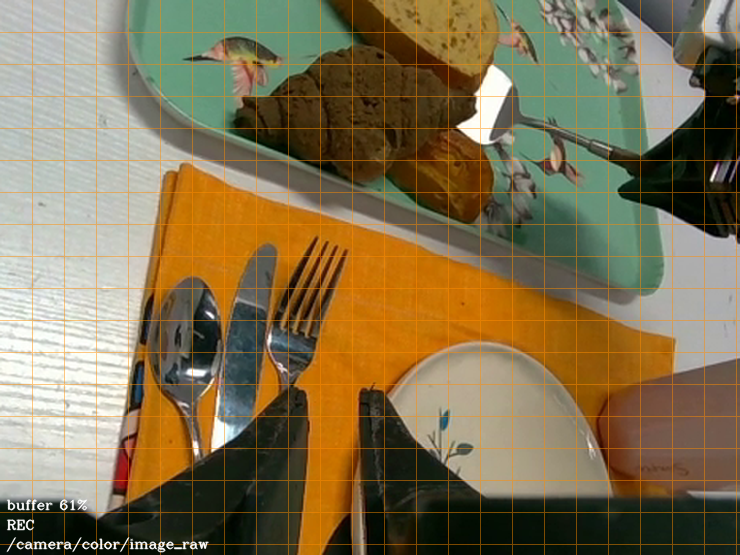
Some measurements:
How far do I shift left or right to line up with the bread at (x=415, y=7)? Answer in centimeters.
Right: 4.1cm
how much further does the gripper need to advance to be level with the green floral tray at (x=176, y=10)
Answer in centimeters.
24.2cm
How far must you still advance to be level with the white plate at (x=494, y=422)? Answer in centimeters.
11.4cm
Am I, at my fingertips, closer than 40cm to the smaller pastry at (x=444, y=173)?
Yes
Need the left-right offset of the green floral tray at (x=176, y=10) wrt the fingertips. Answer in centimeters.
Left: 8.6cm
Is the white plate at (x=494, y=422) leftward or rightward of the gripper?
Right
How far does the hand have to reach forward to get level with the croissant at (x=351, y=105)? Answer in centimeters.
20.2cm
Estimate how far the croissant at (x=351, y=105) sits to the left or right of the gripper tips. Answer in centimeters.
Right: 0.2cm
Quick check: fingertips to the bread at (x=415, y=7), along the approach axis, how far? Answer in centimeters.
32.0cm
